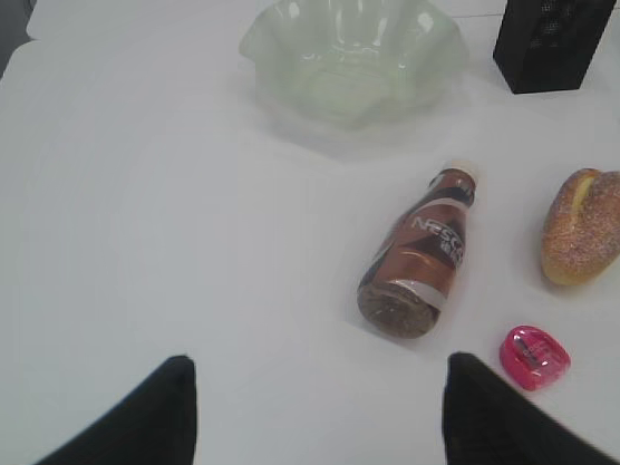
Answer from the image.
Is the bottle seen at (404, 289) sitting left or right of the fingertips? Tell me briefly. Answer: To line up with the bottle seen at (404, 289), the gripper must shift right.
Relative to my gripper, is the bread seen at (600, 209) on the left or the right? Tell me briefly. Answer: With respect to the fingers, the bread seen at (600, 209) is located on the right.
Determine if the pink sharpener seen at (533, 357) is positioned left of the end effector. Reply YES or NO. Answer: NO
